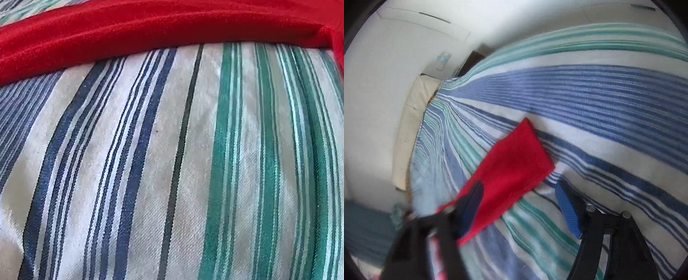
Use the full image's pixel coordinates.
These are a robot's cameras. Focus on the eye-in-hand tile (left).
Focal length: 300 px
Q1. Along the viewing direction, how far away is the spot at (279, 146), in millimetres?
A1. 121 millimetres

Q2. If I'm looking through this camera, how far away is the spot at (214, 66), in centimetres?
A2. 16.1 centimetres

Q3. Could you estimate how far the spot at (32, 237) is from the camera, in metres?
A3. 0.098 metres

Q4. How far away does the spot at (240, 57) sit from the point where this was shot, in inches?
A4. 6.6 inches

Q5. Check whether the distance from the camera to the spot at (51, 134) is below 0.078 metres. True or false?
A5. False

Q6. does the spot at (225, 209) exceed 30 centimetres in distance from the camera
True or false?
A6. False

